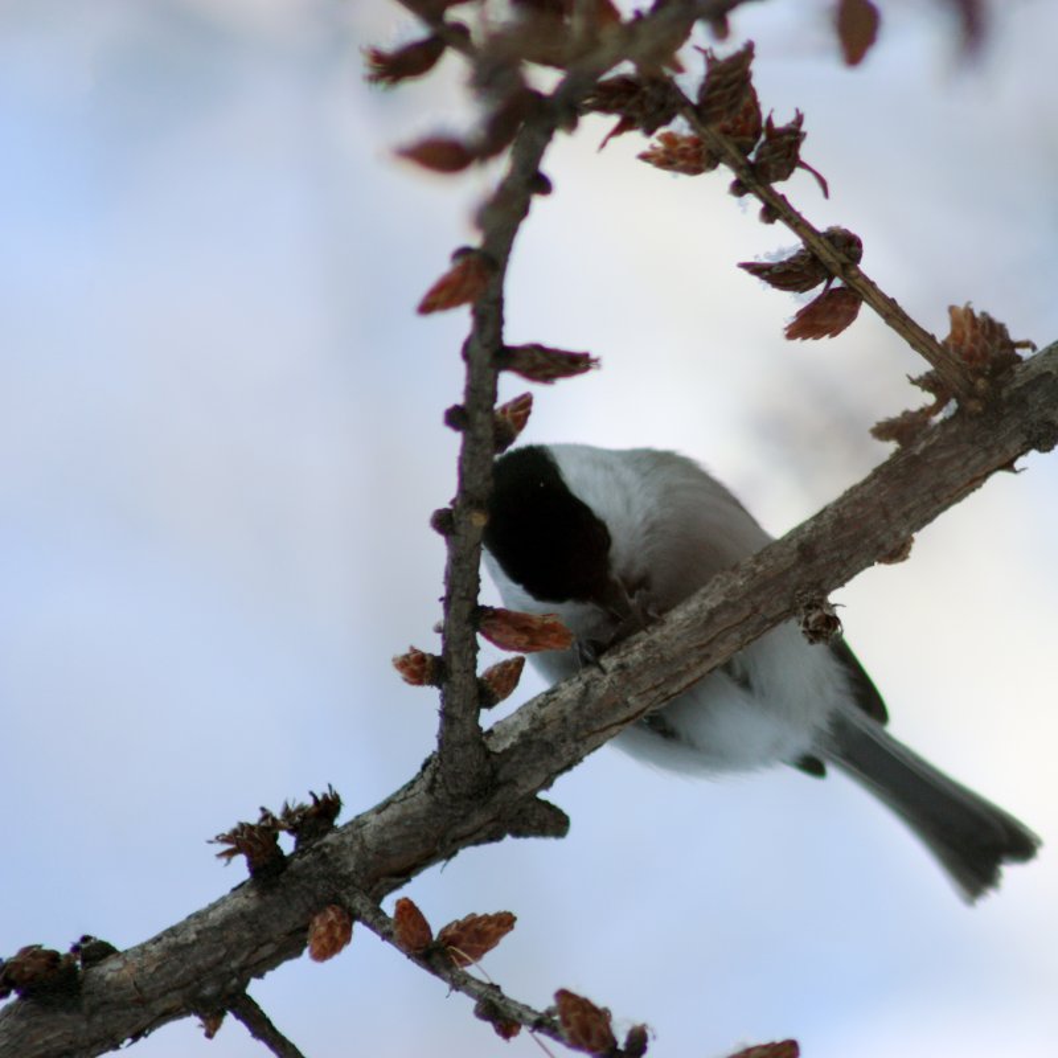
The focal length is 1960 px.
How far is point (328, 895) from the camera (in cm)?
26.5
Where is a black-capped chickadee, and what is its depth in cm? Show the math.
Pixel: (762, 691)
Edges: (496, 460), (996, 873)
Size in the image = sqrt((996 - 496)**2 + (873 - 460)**2) = 649 px
Real size ~ 11.2 cm
Depth = focal length * real size / size in the image = 1960 * 11.2 / 649 = 33.8 cm
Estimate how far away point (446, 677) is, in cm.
25.2
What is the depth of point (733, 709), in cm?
34.2
